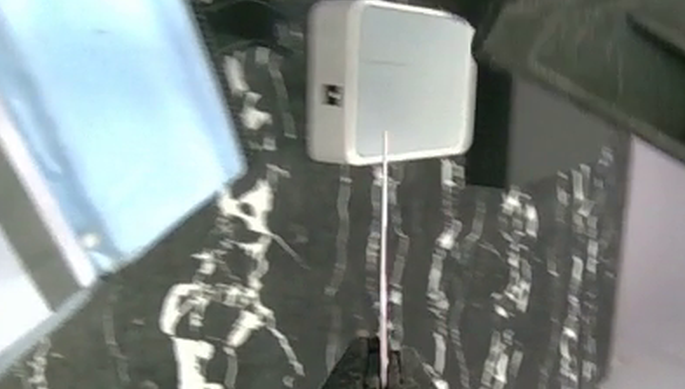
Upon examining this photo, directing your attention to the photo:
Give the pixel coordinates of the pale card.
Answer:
[386, 238]

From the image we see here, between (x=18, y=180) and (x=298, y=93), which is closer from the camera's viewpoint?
(x=18, y=180)

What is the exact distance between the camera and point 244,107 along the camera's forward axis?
310mm

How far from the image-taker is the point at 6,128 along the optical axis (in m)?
0.22

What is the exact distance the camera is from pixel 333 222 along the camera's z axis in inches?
14.24

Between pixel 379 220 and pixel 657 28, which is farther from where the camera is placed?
pixel 379 220

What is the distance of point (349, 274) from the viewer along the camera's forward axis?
1.235 feet

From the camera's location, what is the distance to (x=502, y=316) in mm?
523

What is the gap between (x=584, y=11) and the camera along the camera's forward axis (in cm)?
17.7

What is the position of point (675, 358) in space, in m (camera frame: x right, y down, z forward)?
(0.335, 0.164, 0.722)

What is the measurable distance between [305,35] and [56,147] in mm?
132

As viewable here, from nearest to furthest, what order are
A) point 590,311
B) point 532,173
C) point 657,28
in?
1. point 657,28
2. point 532,173
3. point 590,311

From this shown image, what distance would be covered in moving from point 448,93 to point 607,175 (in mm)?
330

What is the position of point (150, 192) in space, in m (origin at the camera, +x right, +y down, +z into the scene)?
(-0.065, 0.000, 0.265)

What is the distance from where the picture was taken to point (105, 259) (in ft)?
0.82

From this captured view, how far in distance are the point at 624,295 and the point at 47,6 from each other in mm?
652

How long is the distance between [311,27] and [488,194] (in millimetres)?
198

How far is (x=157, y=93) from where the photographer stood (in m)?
0.26
